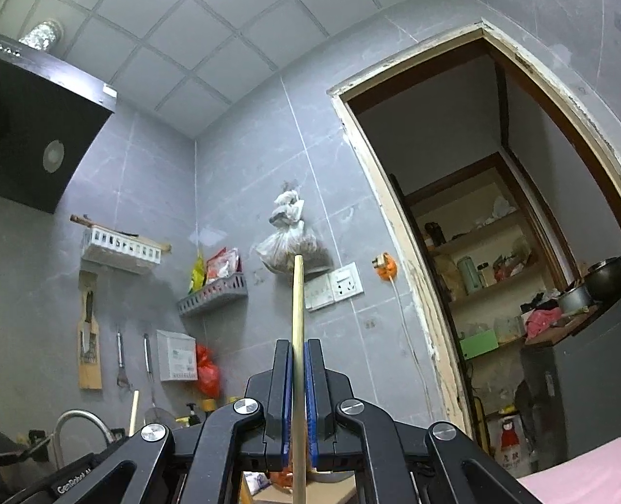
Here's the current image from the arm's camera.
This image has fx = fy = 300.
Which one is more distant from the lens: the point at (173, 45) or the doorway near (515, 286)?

The doorway near (515, 286) is further away.

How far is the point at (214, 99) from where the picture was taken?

It's 1.29 m away.

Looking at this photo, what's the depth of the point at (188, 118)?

Close to 1.35 m.

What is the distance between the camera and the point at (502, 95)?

Looks like 1.23 m.

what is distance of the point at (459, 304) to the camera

Looks like 1.78 m.

